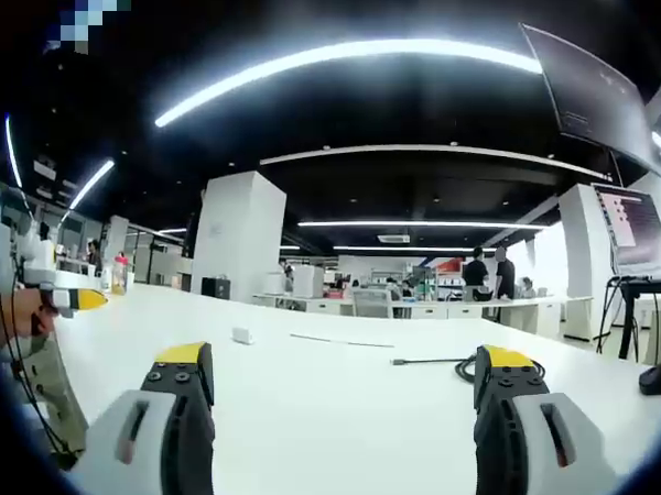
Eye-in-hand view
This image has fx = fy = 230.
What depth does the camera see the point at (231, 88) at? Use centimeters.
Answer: 172.3 cm
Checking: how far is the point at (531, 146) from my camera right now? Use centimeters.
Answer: 214.0 cm
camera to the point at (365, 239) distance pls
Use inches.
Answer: 211.2 in
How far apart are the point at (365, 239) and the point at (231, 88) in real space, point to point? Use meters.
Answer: 4.275 m
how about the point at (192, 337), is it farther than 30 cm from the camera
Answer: Yep
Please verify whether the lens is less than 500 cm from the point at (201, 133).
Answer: Yep
